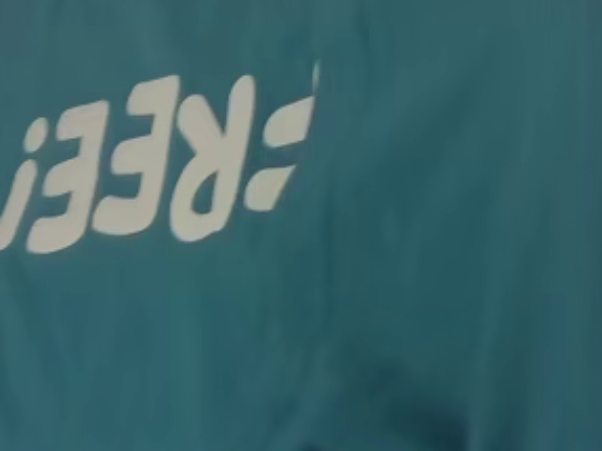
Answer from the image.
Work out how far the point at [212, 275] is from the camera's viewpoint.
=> 34.3 centimeters
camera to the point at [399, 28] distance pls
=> 32.3 centimeters
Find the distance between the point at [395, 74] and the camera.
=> 31.7 centimeters
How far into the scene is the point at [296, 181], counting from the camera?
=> 33.0 centimeters
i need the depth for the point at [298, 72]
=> 34.9 centimeters
